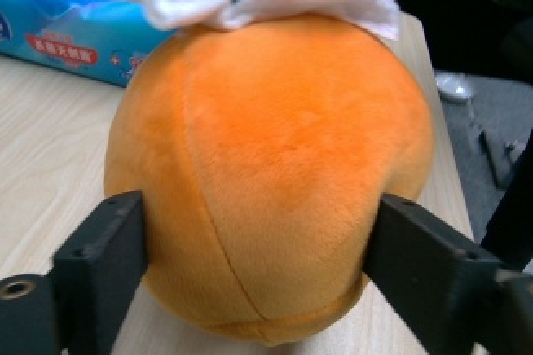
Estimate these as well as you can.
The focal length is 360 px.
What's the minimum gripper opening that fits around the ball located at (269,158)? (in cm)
roughly 7.3 cm
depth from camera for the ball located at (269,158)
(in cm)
roughly 7.8 cm
